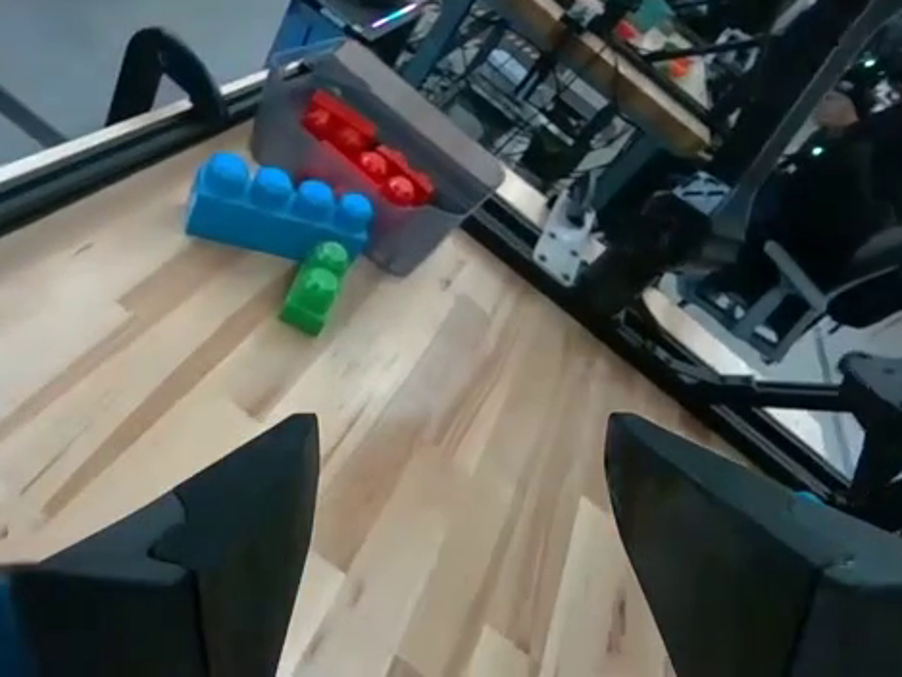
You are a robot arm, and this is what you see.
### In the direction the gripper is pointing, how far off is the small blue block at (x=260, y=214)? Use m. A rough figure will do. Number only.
0.34

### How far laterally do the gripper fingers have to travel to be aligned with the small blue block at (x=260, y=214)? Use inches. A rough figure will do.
5 left

